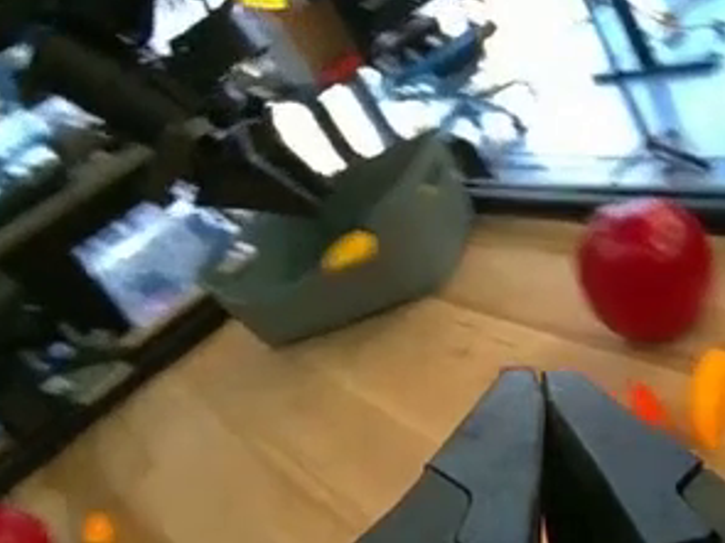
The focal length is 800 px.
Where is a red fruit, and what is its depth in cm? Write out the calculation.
Position in the image: (642, 259)
Endpoints: (643, 200), (643, 340)
Apparent size = 340 - 200 = 140 px
Actual size ≈ 6.6 cm
Distance from the camera = focal length · actual size / apparent size = 800 · 6.6 / 140 = 37.7 cm
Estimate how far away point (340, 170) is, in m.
0.674
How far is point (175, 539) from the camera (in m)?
0.457
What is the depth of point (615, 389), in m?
0.373
